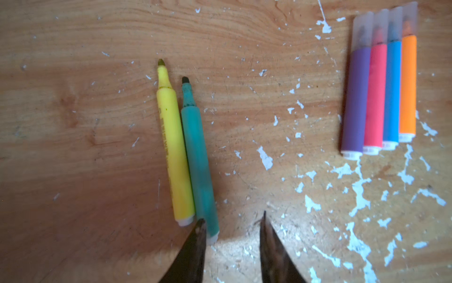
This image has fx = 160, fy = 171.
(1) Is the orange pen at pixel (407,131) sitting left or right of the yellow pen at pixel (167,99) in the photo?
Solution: right
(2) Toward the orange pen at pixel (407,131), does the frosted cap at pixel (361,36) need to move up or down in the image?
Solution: down
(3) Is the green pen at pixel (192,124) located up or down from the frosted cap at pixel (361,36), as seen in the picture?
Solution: down
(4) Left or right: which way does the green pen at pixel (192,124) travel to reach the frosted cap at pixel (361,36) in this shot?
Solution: right
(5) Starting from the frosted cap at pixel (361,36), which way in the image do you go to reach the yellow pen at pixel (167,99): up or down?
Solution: down
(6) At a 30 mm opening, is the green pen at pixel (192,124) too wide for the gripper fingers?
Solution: no
